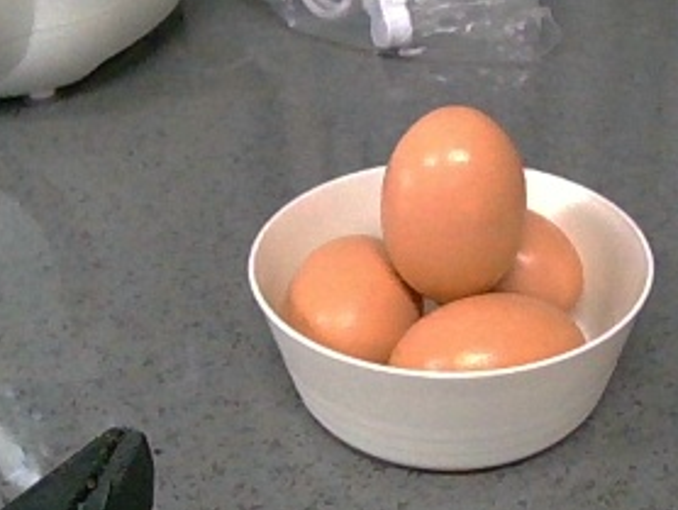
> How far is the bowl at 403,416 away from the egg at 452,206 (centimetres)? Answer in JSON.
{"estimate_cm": 5.8}
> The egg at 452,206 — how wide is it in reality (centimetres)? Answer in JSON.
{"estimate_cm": 4.0}
